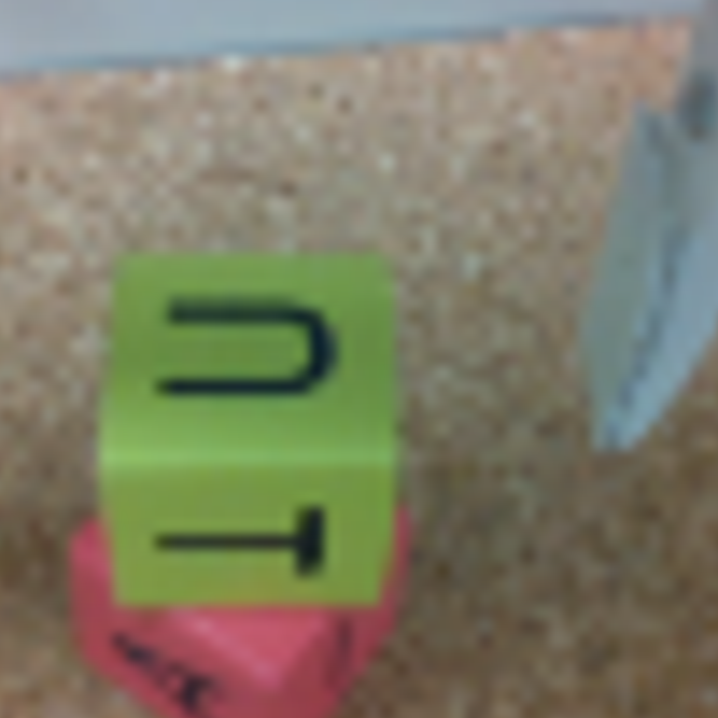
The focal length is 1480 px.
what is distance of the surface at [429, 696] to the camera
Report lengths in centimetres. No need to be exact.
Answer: About 23 centimetres.
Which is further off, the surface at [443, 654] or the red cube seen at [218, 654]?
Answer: The surface at [443, 654].
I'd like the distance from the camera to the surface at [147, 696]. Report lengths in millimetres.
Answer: About 217 millimetres.
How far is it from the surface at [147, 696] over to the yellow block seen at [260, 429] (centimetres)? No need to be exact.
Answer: About 7 centimetres.
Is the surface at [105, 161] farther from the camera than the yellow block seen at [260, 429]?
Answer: Yes.
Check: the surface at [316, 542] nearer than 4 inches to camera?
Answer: No.
